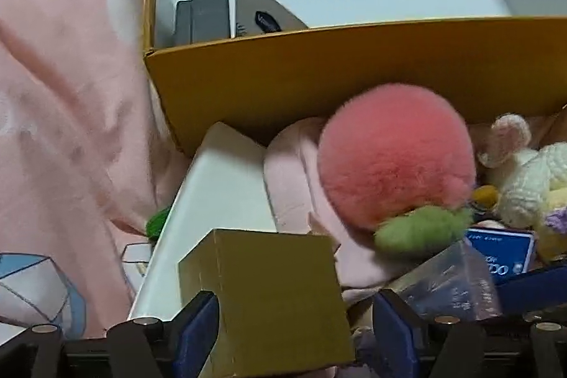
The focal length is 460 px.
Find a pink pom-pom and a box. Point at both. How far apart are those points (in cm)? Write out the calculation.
Pink pom-pom: at (397, 148), depth ≈ 21.9 cm
Box: at (283, 318), depth ≈ 18.3 cm
Difference in the image plane ≈ 9.0 cm
Depth difference = 21.9 - 18.3 = 3.6 cm
Straight-line distance = √(difference in the image plane² + depth difference²) = √(9.0² + 3.6²) = 9.7 cm
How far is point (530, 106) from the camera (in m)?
0.311
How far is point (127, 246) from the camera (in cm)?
27.1
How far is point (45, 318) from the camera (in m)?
0.192
